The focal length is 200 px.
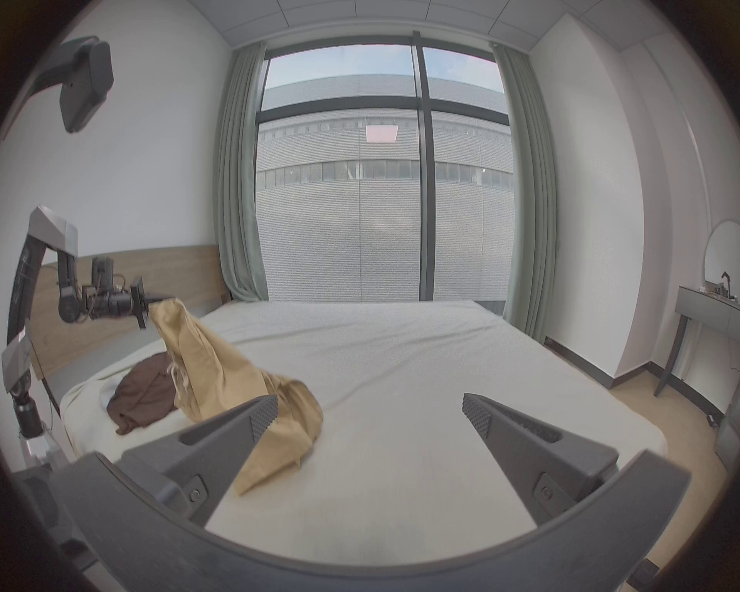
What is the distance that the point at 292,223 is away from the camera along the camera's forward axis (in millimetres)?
1474

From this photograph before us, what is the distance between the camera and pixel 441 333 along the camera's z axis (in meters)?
0.90

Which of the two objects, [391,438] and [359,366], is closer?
[391,438]

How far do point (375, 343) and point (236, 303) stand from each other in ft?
4.16

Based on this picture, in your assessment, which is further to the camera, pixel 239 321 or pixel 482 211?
pixel 482 211

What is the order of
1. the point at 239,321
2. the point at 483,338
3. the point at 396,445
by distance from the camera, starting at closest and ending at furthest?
the point at 396,445
the point at 483,338
the point at 239,321

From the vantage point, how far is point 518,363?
0.60 m

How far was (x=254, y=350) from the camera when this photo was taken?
2.428 ft

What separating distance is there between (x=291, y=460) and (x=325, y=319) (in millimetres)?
849

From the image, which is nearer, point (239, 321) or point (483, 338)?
point (483, 338)

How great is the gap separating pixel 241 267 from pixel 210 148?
1.06 meters

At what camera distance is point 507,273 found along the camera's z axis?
1.43 meters

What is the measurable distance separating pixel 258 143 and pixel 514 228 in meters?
2.22

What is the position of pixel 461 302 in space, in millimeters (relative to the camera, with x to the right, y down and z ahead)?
(676, 43, 1390)

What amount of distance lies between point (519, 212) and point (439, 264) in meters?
0.76

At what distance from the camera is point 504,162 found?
4.070 ft

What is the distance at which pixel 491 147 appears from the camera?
4.032 ft

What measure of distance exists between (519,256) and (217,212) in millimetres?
2346

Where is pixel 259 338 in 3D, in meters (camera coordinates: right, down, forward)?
(-0.508, 0.194, 0.842)

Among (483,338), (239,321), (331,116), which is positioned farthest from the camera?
(331,116)

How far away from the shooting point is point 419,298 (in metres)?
1.62

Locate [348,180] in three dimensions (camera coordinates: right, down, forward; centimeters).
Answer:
(-15.9, -89.9, 140.6)

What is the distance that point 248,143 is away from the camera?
3.806ft
